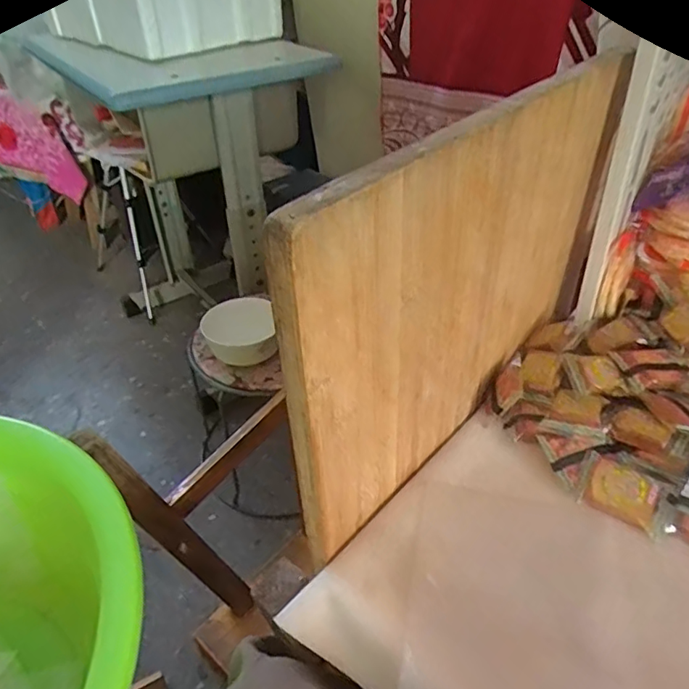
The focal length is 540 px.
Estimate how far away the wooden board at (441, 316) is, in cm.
43.5
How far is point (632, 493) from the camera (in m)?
0.424
